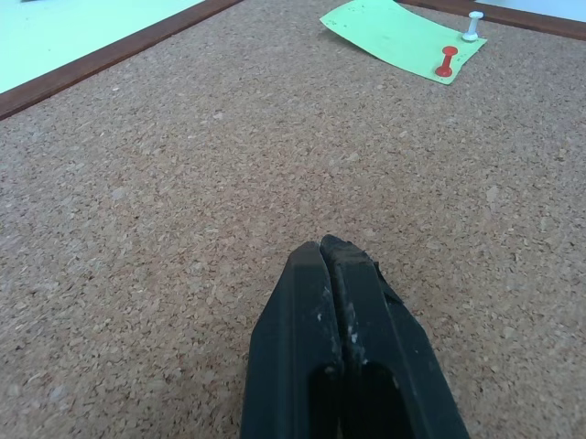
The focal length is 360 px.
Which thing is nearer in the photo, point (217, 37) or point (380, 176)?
point (380, 176)

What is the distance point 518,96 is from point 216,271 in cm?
15.0

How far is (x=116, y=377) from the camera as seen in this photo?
90 mm

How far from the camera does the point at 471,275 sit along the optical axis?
0.339ft

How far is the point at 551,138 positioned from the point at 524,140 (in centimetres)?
1.1

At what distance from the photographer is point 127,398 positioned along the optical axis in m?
0.087

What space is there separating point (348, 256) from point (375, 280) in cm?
1.0

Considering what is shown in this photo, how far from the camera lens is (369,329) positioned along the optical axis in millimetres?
63

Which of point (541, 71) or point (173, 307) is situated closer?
point (173, 307)

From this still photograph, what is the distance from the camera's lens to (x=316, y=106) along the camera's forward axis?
156 mm

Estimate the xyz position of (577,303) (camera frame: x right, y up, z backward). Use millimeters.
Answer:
(77, -22, -97)

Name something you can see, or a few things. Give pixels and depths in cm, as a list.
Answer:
- white pushpin (473, 26): 18.5 cm
- red pushpin (444, 67): 16.9 cm

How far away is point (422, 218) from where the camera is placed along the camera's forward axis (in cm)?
11.7

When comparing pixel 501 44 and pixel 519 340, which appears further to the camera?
pixel 501 44

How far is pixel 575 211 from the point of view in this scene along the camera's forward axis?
11.6 cm

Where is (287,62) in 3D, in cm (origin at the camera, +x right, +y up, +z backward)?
(-0.3, 7.9, -17.8)

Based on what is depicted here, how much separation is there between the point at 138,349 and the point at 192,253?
1.22 inches

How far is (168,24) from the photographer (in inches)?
8.47
